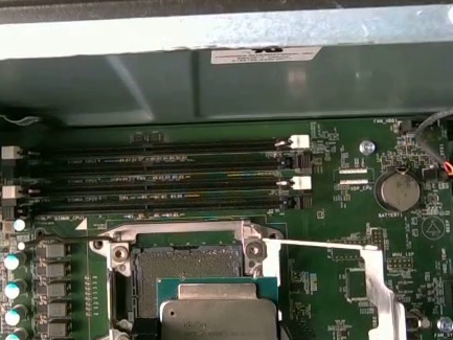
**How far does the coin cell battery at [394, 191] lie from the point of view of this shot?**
Around 21.4 cm.

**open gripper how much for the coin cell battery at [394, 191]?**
The coin cell battery at [394, 191]: about 2.3 cm.

